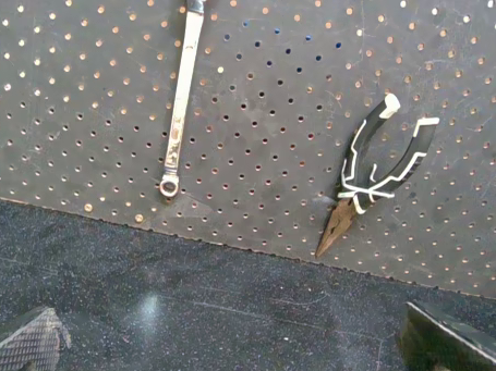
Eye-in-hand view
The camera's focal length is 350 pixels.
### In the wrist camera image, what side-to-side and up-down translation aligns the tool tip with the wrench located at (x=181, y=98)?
0.049 m left; 0.014 m up

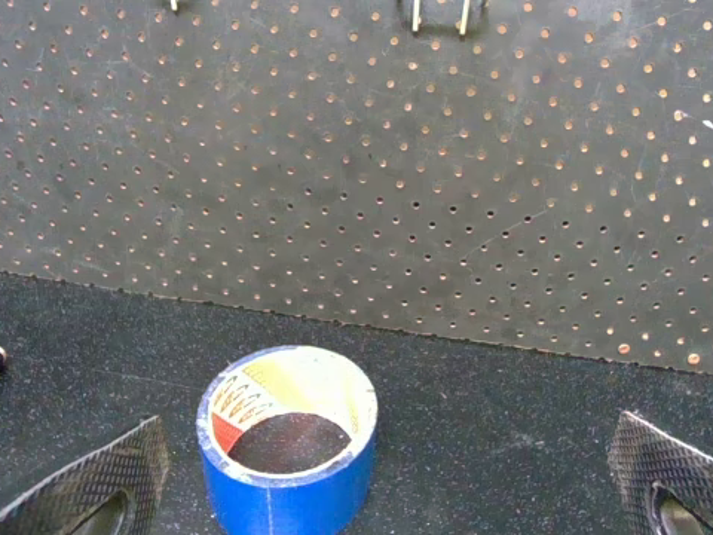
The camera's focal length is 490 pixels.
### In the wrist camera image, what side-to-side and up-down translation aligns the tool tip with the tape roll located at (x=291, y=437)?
0.062 m left; 0.150 m down

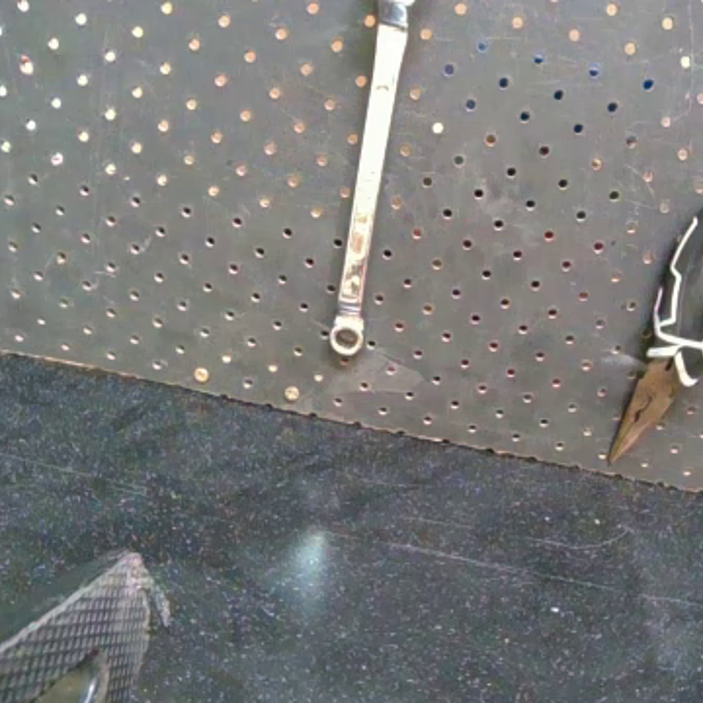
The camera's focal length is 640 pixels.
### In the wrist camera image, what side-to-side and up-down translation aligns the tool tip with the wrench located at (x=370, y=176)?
0.048 m left; 0.014 m up

